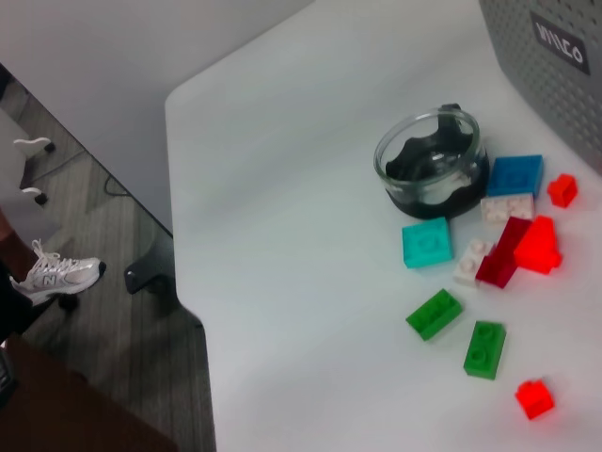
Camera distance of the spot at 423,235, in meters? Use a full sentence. Relative to the camera, the spot at 423,235 sits at a depth of 0.401m.
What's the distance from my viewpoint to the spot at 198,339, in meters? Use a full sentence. The spot at 198,339 appears at a camera distance of 1.466m.
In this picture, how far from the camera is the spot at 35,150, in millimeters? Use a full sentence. The spot at 35,150 has a depth from the camera of 2700mm.
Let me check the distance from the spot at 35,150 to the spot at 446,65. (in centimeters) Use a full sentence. Going straight from the spot at 35,150 to the spot at 446,65 covers 260.1cm.
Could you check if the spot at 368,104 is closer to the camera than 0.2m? No.
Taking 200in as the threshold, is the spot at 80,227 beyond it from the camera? No.
